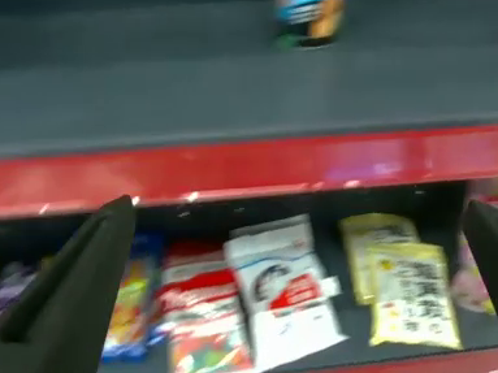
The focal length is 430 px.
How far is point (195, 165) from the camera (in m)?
0.32
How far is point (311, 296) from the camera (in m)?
0.66
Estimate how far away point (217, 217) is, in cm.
77.6
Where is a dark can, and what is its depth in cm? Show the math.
Pixel: (303, 34)
Edges: (277, 18), (341, 18)
Span in the image = 341 − 277 = 64 px
Actual span ≈ 6.1 cm
Distance from the camera = focal length × actual span / span in the image = 430 × 6.1 / 64 = 41.0 cm
